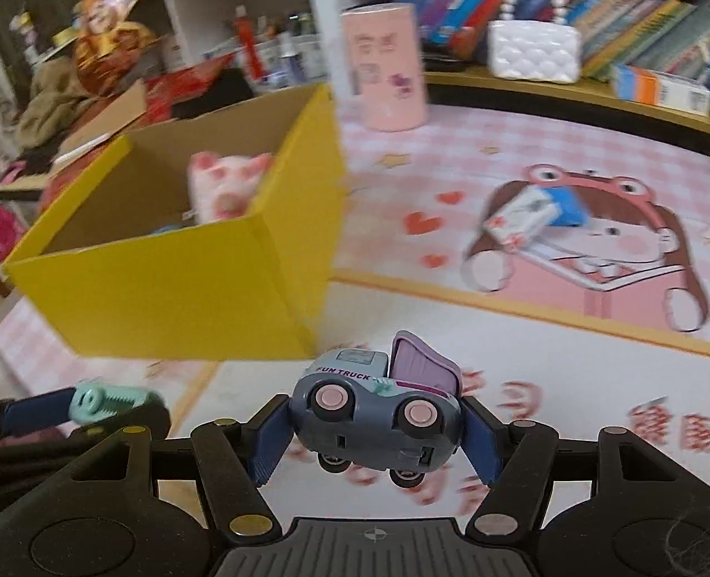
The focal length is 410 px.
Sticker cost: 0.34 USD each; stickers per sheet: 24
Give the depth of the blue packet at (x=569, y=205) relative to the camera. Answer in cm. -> 31.2 centimeters
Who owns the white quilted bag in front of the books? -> The photo can't tell me that.
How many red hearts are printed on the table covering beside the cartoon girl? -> There are three red hearts.
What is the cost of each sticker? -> Each sticker costs 0.34 USD.
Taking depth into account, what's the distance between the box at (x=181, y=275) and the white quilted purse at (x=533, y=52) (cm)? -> 50.8 centimeters
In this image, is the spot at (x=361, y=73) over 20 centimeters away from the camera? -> yep
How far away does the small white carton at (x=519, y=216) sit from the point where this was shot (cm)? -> 30.7 centimeters
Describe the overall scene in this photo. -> A gripper is holding a small toy vehicle above a table with a pink and white cartoon covering. An open yellow box holding a pink pig figure stands to the left, and a pink cylindrical container, a white bag and a row of books are at the back. More clutter fills the area behind the box.
